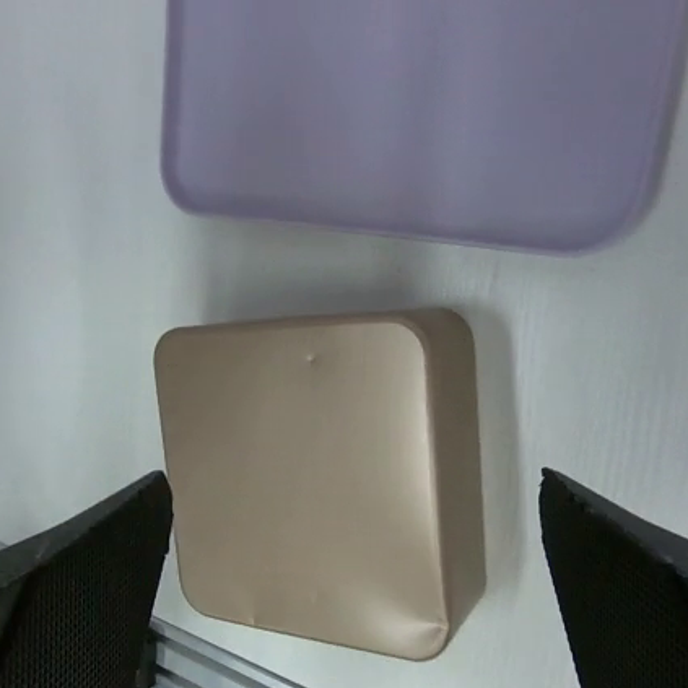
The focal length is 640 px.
Prompt: Ignoring left-right and up-down, how far ahead of the fingers along the approach axis is the purple tray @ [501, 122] in centimetres?
Response: approx. 24.3 cm

Prompt: Looking at the image, how far left or right of the fingertips is the purple tray in centimetres?
Response: right by 7.9 cm

